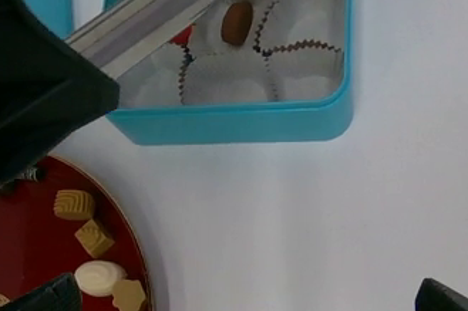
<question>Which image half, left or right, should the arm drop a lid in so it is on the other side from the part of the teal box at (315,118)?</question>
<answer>left</answer>
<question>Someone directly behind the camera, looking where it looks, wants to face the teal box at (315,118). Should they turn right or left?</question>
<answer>right</answer>
